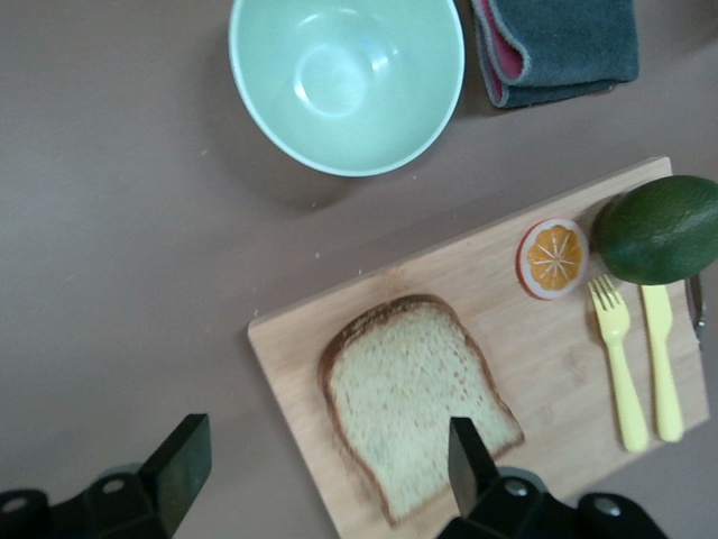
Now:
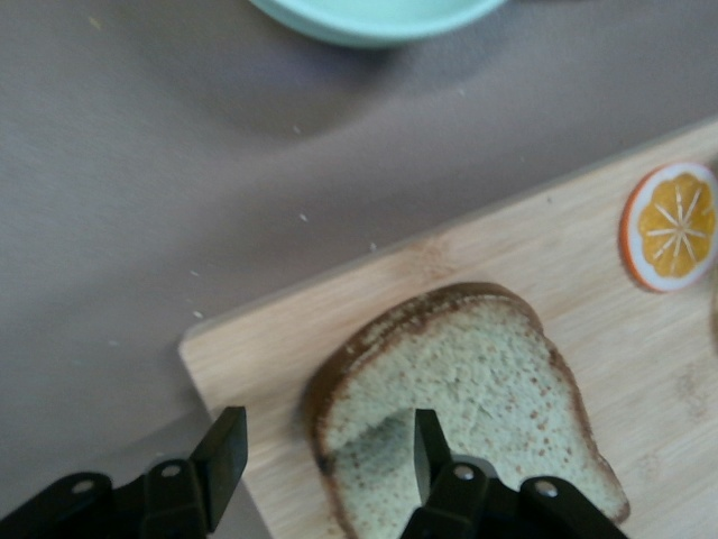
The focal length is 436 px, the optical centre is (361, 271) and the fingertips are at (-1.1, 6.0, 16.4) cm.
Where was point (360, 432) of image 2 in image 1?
[350, 381]
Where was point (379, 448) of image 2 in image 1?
[361, 391]
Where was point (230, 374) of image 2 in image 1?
[276, 347]
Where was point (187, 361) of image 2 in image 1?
[252, 340]
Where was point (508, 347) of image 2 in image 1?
[438, 333]
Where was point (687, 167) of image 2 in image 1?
[558, 221]
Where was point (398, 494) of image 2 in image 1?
[373, 418]
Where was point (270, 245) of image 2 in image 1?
[298, 272]
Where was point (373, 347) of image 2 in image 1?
[357, 332]
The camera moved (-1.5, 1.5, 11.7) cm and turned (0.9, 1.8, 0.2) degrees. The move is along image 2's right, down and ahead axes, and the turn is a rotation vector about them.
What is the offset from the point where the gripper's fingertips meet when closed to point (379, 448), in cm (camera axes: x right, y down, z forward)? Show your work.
Match in image 1: (361, 391)
Lens distortion: small
Without the rotation = (361, 391) rotated by (-0.9, -1.8, -0.2) degrees = (348, 398)
Disparity in y = 398 - 448 = -50 px
Pixels from centre = 398 - 271 = 127 px
Depth = (focal length * move down - pixels from centre * move ahead) / disparity = (436 * 1.5 - 127 * 11.7) / (-50) = (654 - 1485.9) / (-50) = -831.9 / (-50) = 16.6 cm
Right of the camera = (x - centre x) * depth / focal length = (379 - 361) * 16.6 / 436 = 0.7 cm
Down from the camera = (y - centre y) * depth / focal length = (448 - 271) * 16.6 / 436 = 6.7 cm
From the fingertips = (right, down, depth) - fingertips = (0.7, 6.7, 16.6) - (-1.1, 6.0, 16.4) = (1.8, 0.7, 0.2) cm
Would the fingertips close on that exact spot? yes
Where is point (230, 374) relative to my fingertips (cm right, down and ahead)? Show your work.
Match in image 1: (276, 347)
Lens distortion: small
Without the rotation = (276, 347) rotated by (-0.9, -1.8, -0.2) degrees = (262, 355)
Disparity in x = 262 - 230 = 32 px
Pixels from centre = 262 - 361 = -99 px
Depth = (focal length * move right - pixels from centre * move ahead) / disparity = (436 * (-1.5) - (-99) * 11.7) / 32 = (-654 - (-1158.3)) / 32 = 504.3 / 32 = 15.8 cm
Right of the camera = (x - centre x) * depth / focal length = (230 - 361) * 15.8 / 436 = -4.7 cm
Down from the camera = (y - centre y) * depth / focal length = (374 - 271) * 15.8 / 436 = 3.7 cm
From the fingertips = (right, down, depth) - fingertips = (-4.7, 3.7, 15.8) - (-1.1, 6.0, 16.4) = (-3.6, -2.3, -0.6) cm
Would the fingertips close on that exact spot? no
